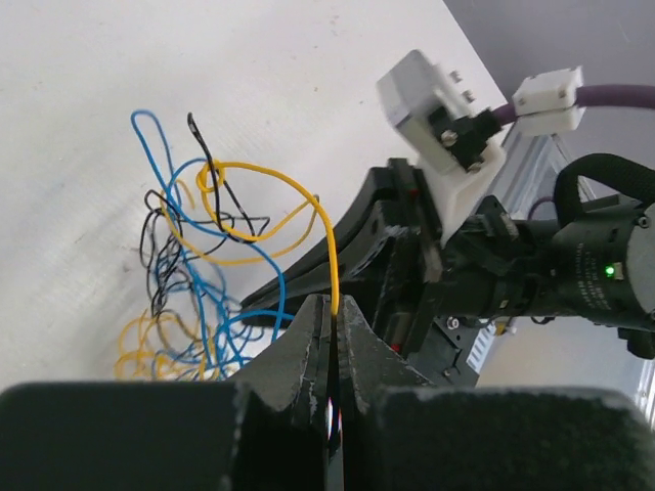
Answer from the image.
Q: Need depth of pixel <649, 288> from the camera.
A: Along the camera's viewing axis, pixel <649, 288> is 17.7 centimeters out.
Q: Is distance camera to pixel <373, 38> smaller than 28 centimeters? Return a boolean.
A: false
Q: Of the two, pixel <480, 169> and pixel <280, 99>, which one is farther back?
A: Measured from the camera, the farther of pixel <480, 169> and pixel <280, 99> is pixel <280, 99>.
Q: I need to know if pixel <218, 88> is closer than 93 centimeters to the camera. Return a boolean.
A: true
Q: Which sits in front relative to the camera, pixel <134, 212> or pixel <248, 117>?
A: Of pixel <248, 117> and pixel <134, 212>, the one nearer the lens is pixel <134, 212>.
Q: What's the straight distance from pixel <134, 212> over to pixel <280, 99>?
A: As the crow flies, pixel <134, 212> to pixel <280, 99> is 16.9 centimeters.
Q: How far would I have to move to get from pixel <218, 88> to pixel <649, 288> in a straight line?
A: distance from pixel <218, 88> to pixel <649, 288> is roughly 33.8 centimeters
